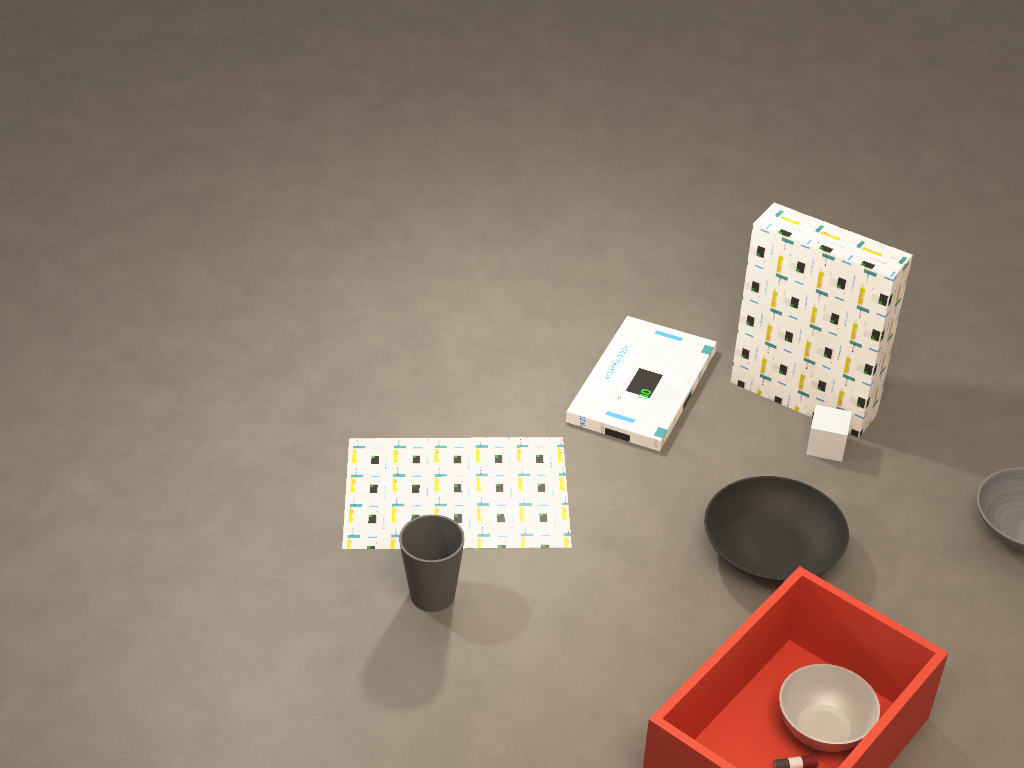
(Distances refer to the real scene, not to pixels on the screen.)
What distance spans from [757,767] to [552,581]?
1.196 feet

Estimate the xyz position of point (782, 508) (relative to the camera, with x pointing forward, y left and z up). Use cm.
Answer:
(220.3, -35.9, -16.5)

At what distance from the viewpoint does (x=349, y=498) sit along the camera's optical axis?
2.216 m

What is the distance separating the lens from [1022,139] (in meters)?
2.921

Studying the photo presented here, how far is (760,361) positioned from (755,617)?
0.536 meters

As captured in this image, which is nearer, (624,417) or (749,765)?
(749,765)

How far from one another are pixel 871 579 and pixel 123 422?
3.413 feet

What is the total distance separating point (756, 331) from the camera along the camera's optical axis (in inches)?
91.63

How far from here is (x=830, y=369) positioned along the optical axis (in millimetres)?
2288

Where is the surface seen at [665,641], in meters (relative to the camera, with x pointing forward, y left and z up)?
(2.042, -0.189, -0.317)

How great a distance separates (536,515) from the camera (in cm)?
220.0

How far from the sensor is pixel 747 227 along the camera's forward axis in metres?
2.704

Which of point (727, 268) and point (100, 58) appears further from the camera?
point (100, 58)

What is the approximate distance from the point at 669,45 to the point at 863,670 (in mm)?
1527

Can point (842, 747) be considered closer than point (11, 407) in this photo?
Yes

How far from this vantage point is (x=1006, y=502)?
7.295 ft

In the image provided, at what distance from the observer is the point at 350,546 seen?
215.0 centimetres
